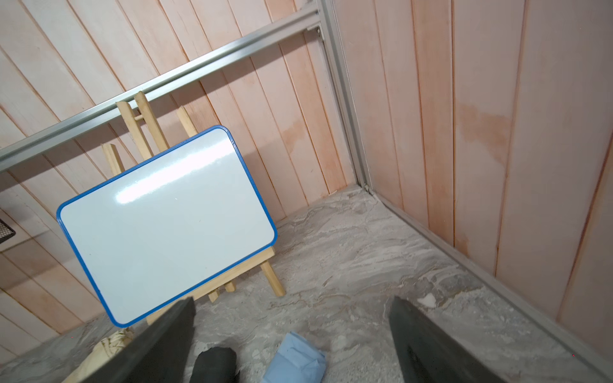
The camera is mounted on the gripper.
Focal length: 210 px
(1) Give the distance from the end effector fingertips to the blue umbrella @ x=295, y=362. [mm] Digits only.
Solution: 207
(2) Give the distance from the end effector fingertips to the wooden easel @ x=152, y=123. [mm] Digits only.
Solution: 378
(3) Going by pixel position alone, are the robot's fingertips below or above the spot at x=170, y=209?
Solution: below
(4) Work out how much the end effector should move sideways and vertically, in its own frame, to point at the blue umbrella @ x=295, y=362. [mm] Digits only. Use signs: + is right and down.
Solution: (1, 192)
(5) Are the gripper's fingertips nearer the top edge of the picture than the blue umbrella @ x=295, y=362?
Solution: yes
